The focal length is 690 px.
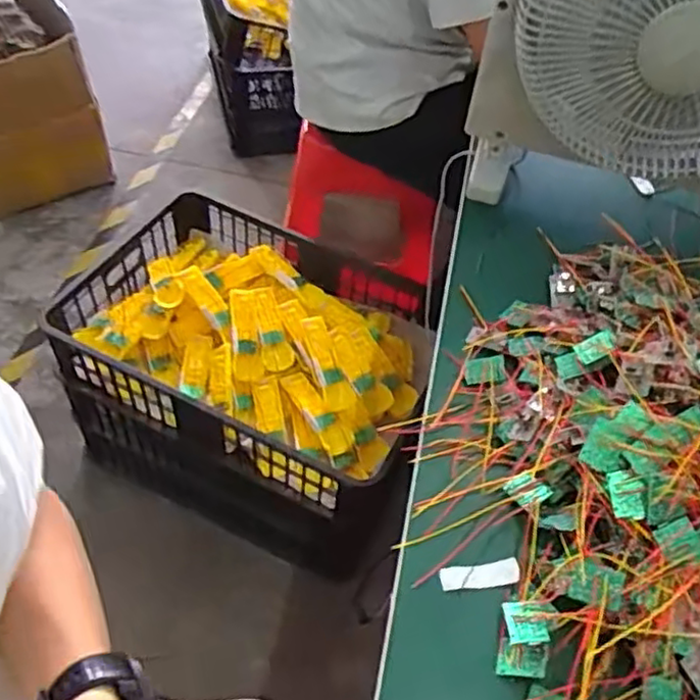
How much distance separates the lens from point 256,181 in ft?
6.66

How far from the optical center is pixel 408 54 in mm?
1163

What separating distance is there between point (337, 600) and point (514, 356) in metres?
0.72

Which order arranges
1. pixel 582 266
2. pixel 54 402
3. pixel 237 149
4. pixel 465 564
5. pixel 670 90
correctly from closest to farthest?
pixel 465 564, pixel 670 90, pixel 582 266, pixel 54 402, pixel 237 149

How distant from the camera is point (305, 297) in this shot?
123.1cm

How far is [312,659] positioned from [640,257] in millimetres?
824

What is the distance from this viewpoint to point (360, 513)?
1.31 metres

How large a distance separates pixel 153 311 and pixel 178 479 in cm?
30.0

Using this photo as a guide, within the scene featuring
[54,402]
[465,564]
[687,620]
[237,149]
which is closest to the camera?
[687,620]

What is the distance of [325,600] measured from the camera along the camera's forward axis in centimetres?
119.5

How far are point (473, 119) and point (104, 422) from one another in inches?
31.90

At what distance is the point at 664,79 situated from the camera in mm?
643

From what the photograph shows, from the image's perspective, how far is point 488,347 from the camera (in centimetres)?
65.1

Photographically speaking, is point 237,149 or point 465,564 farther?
point 237,149

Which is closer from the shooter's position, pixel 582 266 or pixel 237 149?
pixel 582 266

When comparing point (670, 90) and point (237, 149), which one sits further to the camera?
point (237, 149)

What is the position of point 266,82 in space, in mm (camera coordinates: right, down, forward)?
(-227, -734, 1897)

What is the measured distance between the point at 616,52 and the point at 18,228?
5.370ft

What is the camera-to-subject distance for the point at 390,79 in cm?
119.3

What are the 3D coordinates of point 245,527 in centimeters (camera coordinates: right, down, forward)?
(-19.6, 33.3, 130.4)

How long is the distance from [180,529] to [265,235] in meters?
0.57

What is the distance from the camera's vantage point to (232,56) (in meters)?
1.87

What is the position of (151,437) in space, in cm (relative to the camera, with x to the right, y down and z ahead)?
(-33.4, 14.7, 117.4)
